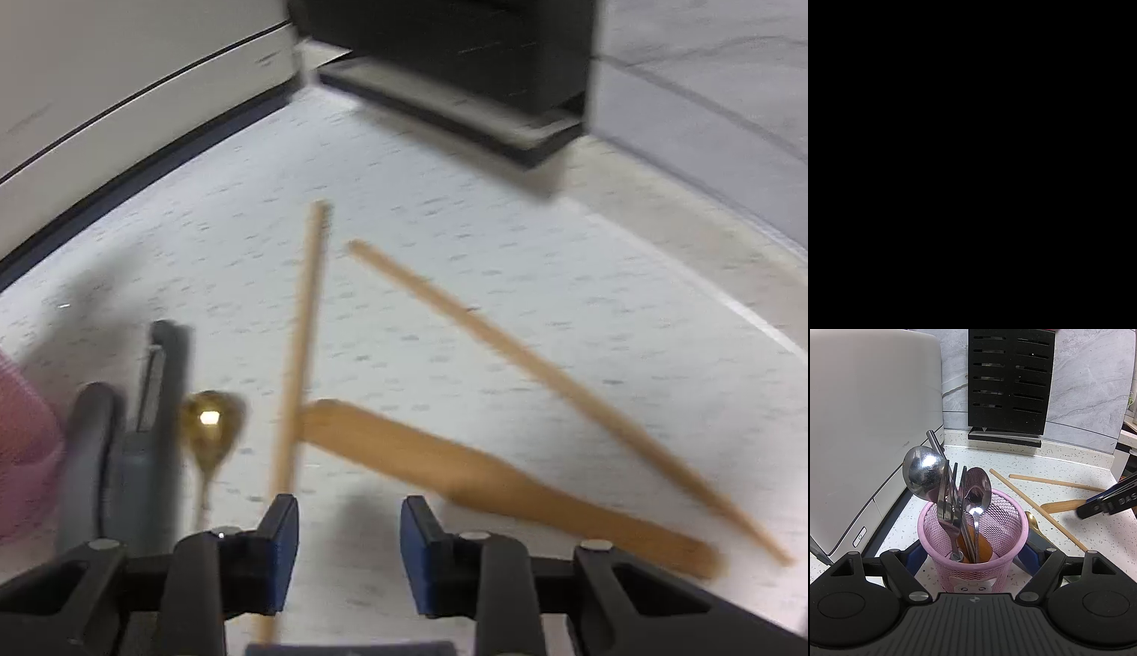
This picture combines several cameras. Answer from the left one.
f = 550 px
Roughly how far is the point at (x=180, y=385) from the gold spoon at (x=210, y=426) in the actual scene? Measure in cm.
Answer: 3.1 centimetres
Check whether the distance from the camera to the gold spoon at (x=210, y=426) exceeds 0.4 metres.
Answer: no
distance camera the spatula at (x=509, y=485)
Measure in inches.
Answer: 7.9 inches
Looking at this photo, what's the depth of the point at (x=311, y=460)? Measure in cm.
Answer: 21.1 centimetres
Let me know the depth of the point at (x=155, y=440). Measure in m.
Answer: 0.203 metres
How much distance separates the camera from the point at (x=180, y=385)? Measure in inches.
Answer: 8.9 inches
